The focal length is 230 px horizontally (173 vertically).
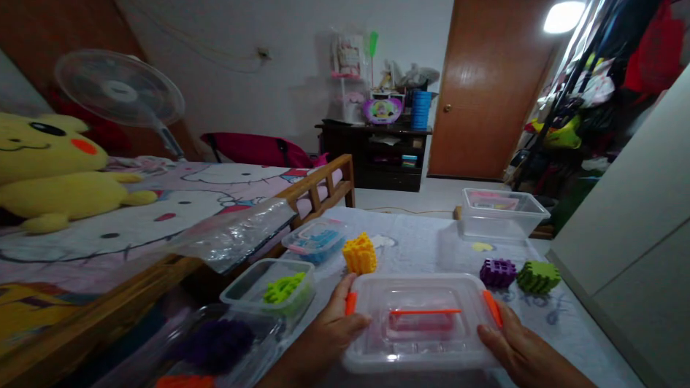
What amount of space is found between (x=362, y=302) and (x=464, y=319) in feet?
0.438

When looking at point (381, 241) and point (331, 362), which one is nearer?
point (331, 362)

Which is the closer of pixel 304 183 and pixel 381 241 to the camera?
pixel 381 241

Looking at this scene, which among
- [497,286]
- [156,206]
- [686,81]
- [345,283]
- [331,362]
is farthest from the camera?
[156,206]

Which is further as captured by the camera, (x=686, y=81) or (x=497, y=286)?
(x=686, y=81)

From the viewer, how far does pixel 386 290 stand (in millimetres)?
302

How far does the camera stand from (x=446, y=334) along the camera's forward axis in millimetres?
223

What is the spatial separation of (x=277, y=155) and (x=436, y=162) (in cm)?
185.7

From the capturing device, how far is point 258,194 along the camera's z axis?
1.088 meters

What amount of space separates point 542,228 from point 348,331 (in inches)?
69.26

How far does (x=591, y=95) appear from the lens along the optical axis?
42.45 inches

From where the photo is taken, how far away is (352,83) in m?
1.996

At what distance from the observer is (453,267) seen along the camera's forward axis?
0.436m

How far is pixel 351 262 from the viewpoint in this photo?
17.07 inches

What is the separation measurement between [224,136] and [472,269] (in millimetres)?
1483

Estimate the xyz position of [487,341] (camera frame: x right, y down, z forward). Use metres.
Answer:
(0.152, 0.214, 0.197)

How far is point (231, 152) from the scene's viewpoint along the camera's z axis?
1.495 metres

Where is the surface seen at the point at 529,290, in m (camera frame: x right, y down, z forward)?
(0.350, 0.247, 0.341)

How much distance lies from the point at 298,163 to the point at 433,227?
1039 millimetres

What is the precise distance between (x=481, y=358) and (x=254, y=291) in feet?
1.313

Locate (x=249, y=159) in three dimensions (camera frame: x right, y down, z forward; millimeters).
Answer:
(-492, -244, 1473)

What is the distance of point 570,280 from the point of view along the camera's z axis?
0.822m

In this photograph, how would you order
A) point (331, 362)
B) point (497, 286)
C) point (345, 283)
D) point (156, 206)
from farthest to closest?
point (156, 206) > point (497, 286) > point (345, 283) > point (331, 362)
